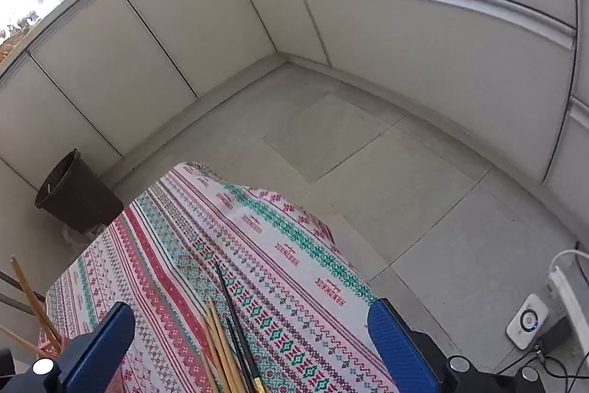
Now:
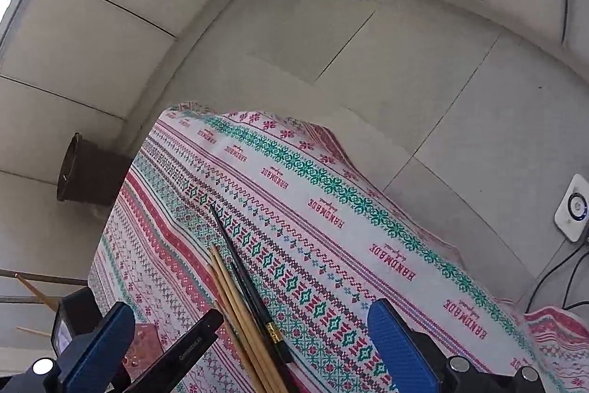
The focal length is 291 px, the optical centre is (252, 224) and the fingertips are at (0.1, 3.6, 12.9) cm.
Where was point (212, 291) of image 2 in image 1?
[199, 340]
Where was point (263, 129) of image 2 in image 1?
[283, 210]
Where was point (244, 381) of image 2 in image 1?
out of view
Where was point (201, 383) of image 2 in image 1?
out of view
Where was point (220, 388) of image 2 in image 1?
out of view
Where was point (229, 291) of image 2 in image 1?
[220, 343]
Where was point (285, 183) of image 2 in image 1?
[296, 260]
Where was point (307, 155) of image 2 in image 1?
[320, 242]
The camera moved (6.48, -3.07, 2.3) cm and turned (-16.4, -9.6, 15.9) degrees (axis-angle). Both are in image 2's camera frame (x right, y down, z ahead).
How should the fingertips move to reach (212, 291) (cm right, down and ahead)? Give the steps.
Same point in image 1: (199, 340)
Lens distortion: small
Without the rotation = (199, 340) rotated by (16.4, 9.6, -15.9) degrees = (270, 254)
Disparity in x = 270 - 212 = 58 px
Pixels from centre = 270 - 252 = 18 px
Depth = (focal length × move right - pixels from centre × move ahead) / disparity = (291 × 6.48 - 18 × 2.3) / 58 = (1885.68 - 41.4) / 58 = 1844.28 / 58 = 31.8 cm
Right of the camera ≈ -4.5 cm
Down from the camera ≈ 7.6 cm
Offset = (right, down, depth) - fingertips = (-4.5, 7.6, 31.8) - (0.1, 3.6, 12.9) = (-4.6, 4.0, 18.9) cm
Would closing now pinch that exact spot? no
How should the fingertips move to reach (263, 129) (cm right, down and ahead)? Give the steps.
Same point in image 1: (283, 210)
Lens distortion: small
Without the rotation = (283, 210) rotated by (16.4, 9.6, -15.9) degrees = (319, 106)
Disparity in x = 319 - 263 = 56 px
Pixels from centre = 319 - 252 = 67 px
Depth = (focal length × move right - pixels from centre × move ahead) / disparity = (291 × 6.48 - 67 × 2.3) / 56 = (1885.68 - 154.1) / 56 = 1731.58 / 56 = 30.9 cm
Right of the camera ≈ 1.2 cm
Down from the camera ≈ -10.4 cm
Offset = (right, down, depth) - fingertips = (1.2, -10.4, 30.9) - (0.1, 3.6, 12.9) = (1.1, -14.0, 18.0) cm
Would closing now pinch that exact spot? no
